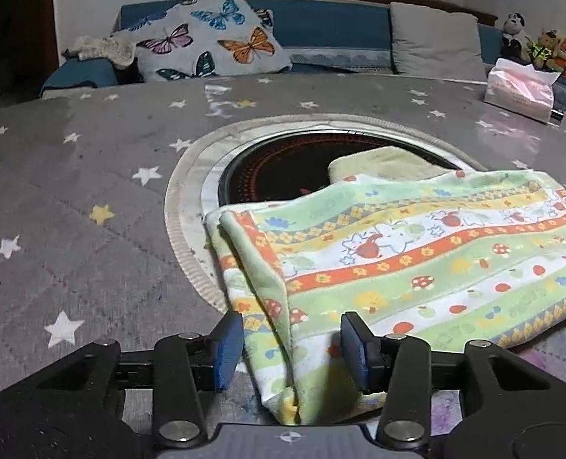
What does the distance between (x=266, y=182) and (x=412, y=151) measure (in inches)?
6.63

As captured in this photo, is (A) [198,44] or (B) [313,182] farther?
(A) [198,44]

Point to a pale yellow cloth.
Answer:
(378, 167)

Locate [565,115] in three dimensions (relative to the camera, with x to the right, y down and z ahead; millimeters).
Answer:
(568, -231, 598)

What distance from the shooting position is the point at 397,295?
0.197 metres

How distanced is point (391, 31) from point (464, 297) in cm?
202.3

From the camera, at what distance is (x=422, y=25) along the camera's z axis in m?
1.749

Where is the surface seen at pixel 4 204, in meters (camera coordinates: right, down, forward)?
(-0.237, -0.021, 0.265)

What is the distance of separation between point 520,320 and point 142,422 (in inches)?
7.49

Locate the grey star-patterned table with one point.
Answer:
(31,226)

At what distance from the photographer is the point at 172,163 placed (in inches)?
12.81

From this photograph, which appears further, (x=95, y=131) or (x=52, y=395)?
(x=95, y=131)

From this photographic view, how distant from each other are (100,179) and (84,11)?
5.850 feet

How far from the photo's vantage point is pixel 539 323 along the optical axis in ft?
0.559

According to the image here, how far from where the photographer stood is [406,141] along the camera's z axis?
396 millimetres

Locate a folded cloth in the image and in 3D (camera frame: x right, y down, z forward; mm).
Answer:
(419, 257), at (81, 17, 218)

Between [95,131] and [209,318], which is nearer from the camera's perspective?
[209,318]

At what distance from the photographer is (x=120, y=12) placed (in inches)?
58.55

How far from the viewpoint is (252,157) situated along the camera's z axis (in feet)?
1.138

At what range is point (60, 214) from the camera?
259mm

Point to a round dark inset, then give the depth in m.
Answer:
(290, 169), 0.332 m
